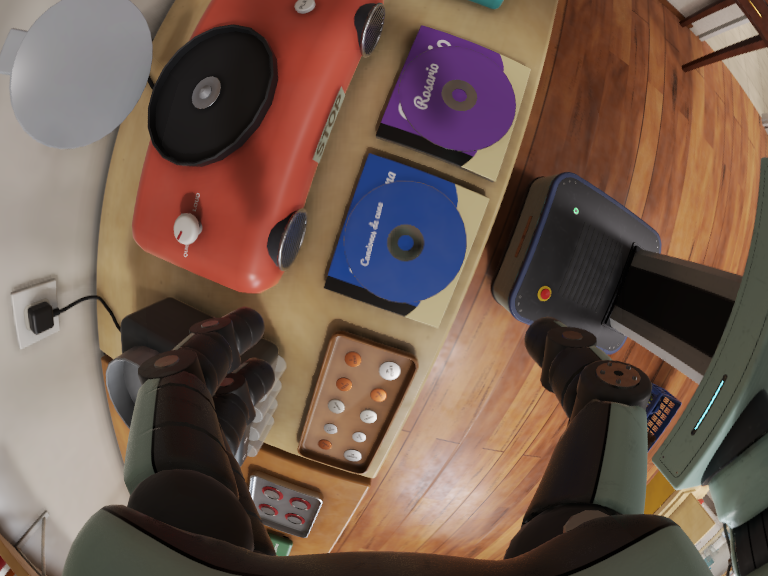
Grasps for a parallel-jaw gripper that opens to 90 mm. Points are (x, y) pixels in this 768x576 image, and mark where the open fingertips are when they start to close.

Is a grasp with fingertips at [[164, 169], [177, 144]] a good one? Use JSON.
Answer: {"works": true}

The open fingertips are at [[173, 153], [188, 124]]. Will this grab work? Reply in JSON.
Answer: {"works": false, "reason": "misses"}

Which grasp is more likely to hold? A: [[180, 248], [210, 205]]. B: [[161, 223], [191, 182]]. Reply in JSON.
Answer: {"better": "A", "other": "misses"}

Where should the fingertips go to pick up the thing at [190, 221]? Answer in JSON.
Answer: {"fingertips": [[193, 199], [197, 254]]}

